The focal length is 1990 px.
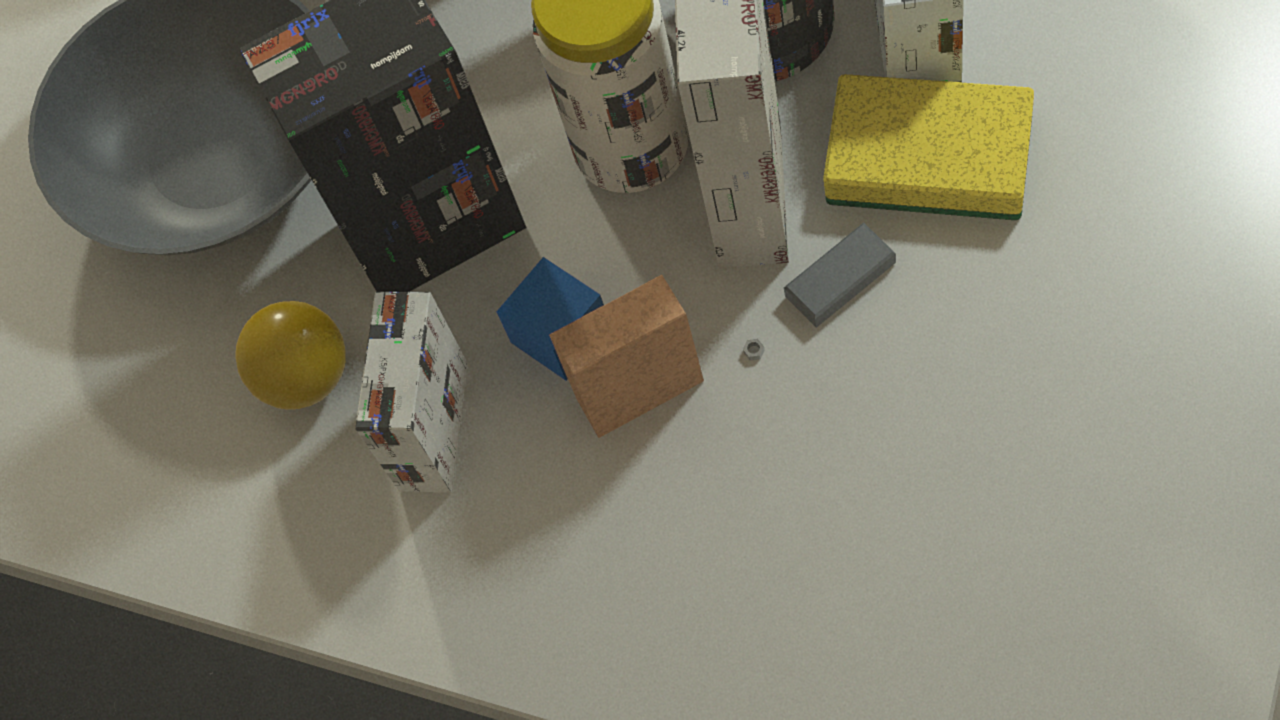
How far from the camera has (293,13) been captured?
1.111 m

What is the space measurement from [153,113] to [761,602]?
459 millimetres

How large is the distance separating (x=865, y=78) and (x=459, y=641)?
14.41 inches

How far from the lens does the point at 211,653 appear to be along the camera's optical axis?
1.802 meters

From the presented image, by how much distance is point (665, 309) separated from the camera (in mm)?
959

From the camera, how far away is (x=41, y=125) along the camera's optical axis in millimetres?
1100

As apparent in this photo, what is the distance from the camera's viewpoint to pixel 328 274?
3.569ft

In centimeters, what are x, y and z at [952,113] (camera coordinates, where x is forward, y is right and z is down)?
(104.5, 16.4, -13.0)

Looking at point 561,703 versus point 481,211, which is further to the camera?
point 481,211

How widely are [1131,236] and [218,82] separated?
1.705ft

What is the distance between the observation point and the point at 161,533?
103.7 centimetres

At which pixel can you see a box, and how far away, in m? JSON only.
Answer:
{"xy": [629, 356], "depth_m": 0.965}

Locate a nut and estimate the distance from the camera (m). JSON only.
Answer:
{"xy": [751, 344], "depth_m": 1.033}

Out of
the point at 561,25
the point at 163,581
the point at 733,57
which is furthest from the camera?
the point at 163,581

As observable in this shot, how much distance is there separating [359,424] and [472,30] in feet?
0.964

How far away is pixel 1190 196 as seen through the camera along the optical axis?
103.6cm

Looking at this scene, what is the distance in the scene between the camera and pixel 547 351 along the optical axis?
1016 millimetres

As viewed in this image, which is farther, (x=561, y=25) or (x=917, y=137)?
(x=917, y=137)

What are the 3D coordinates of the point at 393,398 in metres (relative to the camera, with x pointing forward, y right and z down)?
(0.954, -0.118, 0.018)
